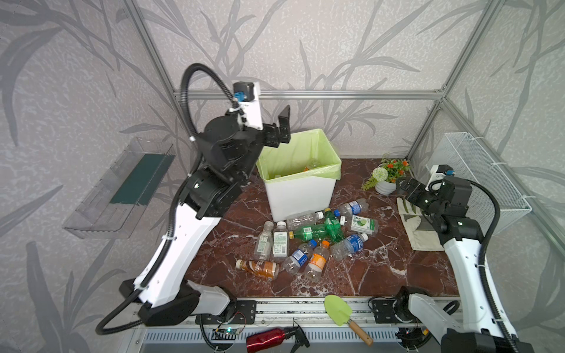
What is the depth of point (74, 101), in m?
0.560
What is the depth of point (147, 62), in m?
0.830
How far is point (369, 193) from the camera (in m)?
1.086
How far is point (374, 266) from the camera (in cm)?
86.2
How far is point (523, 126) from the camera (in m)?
0.658
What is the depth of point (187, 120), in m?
0.323
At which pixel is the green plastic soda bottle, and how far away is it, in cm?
(307, 232), 88.7 cm
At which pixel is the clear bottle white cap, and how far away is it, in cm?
(298, 220), 93.3 cm
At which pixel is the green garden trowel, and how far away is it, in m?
(340, 311), 0.755 m
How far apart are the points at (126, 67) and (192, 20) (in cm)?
27.9
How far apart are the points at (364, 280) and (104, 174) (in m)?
0.938
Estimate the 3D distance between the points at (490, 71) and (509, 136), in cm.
25.0
